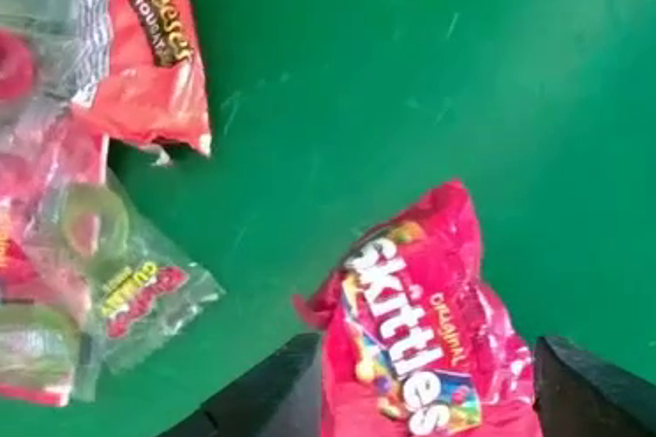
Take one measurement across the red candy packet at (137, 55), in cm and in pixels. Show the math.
True size ≈ 3.2 cm
Endpoints: (87, 55), (200, 55)
Size in pixels = 200 − 87 = 113 px
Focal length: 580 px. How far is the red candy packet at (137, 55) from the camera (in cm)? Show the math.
Distance = focal length × true size ÷ size in pixels = 580 × 3.2 ÷ 113 = 16.4 cm
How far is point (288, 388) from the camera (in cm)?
8.1
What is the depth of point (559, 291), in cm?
17.0
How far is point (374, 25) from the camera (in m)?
0.18
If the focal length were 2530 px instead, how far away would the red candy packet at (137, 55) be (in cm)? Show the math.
Distance = focal length × true size ÷ size in pixels = 2530 × 3.2 ÷ 113 = 71.6 cm
